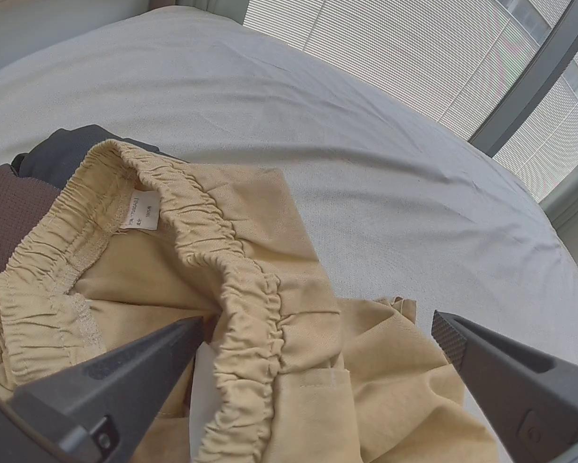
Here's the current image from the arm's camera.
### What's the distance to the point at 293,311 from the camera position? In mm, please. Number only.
98

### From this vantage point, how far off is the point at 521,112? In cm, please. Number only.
79.2

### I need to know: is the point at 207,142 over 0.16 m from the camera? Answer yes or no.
yes

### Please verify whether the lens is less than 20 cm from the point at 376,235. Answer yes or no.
no

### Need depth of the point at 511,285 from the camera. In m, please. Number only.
0.353

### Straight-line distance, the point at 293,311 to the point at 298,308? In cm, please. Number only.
0.4

